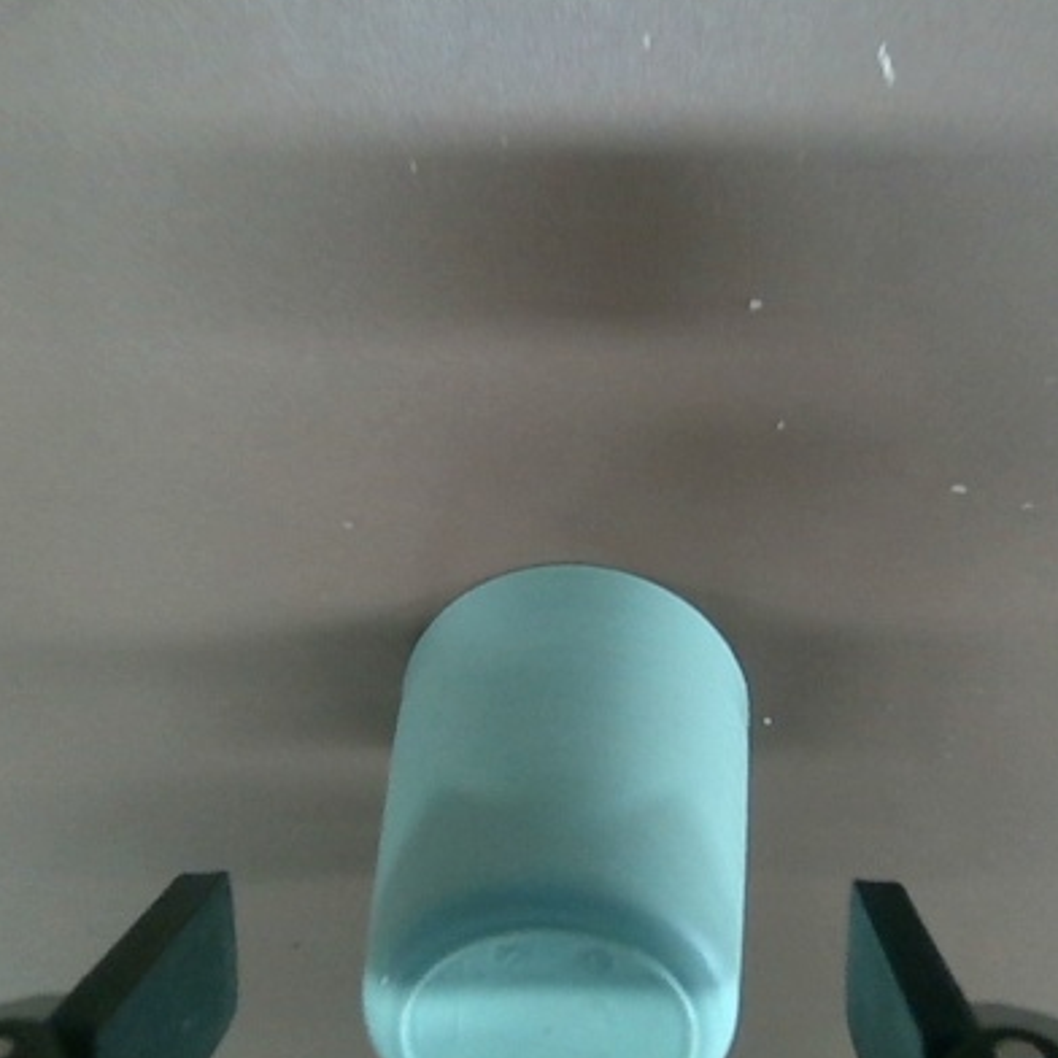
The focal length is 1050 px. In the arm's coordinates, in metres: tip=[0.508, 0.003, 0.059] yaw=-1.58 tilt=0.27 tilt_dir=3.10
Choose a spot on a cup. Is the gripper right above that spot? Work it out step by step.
Cup: at (562, 875)
Where the gripper would land: (553, 905)
Error right in the image: about 0.003 m
Error up in the image: about 0.019 m
Image right, in the arm's axes = (cos(yaw), sin(yaw)) = (cos(-1.58), sin(-1.58)) = (-0.009, -1.000)
Image up, in the arm's axes = (-sin(yaw), cos(yaw)) = (1.000, -0.009)
Move = error right * image right + error up * image up = 0.003 * (-0.009, -1.000) + 0.019 * (1.000, -0.009) = (0.019, -0.003) m
Goal = tip + move = (0.508, 0.003) + (0.019, -0.003) = (0.527, 0.000) m
Distance to move = sqrt(0.019^2 + (-0.003)^2) = 0.019 m
Lined up (within 0.02 m)? 0.019 < 0.02, so yes
